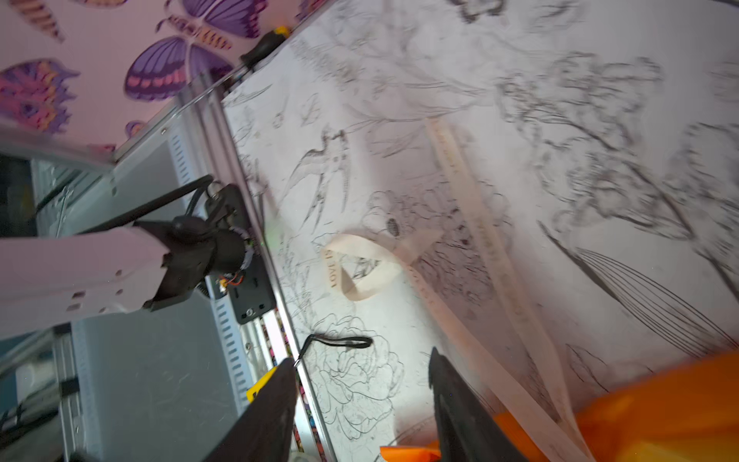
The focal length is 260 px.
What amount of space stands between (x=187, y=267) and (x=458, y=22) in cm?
41.6

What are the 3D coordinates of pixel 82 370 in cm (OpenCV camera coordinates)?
(-55.4, 27.1, 51.5)

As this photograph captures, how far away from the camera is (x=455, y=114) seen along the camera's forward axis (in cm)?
31.6

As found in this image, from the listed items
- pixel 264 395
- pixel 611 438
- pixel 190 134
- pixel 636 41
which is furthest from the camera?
pixel 190 134

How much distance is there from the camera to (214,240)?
32.5cm

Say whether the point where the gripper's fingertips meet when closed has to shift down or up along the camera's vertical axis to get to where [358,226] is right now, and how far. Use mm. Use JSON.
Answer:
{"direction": "up", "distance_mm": 48}

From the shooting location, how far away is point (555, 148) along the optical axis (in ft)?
0.908

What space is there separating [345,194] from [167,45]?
0.368m

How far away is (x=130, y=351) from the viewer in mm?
472

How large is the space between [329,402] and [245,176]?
1.100 feet

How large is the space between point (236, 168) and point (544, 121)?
430 millimetres

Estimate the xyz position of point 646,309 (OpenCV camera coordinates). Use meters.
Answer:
(0.263, 0.074, 0.241)

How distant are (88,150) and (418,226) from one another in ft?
2.102

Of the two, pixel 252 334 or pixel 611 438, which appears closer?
pixel 611 438

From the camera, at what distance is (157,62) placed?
428mm

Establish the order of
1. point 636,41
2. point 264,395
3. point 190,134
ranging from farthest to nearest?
point 190,134, point 636,41, point 264,395

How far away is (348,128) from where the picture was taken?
365 millimetres

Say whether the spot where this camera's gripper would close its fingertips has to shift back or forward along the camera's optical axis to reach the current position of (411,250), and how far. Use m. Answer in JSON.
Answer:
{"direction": "forward", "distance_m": 0.225}

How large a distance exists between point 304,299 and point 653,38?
1.540ft

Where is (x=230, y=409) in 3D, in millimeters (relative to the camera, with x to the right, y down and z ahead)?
(-195, 257, 385)

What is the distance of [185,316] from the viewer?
0.434 metres

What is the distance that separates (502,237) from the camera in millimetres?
287

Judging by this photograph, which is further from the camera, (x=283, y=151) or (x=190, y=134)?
(x=190, y=134)

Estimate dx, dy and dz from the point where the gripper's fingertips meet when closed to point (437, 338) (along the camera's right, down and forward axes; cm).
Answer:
(8.7, 7.3, 20.7)

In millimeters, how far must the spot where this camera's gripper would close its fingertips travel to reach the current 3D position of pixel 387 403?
269

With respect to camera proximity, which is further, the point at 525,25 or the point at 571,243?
the point at 525,25

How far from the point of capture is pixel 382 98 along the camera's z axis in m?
0.351
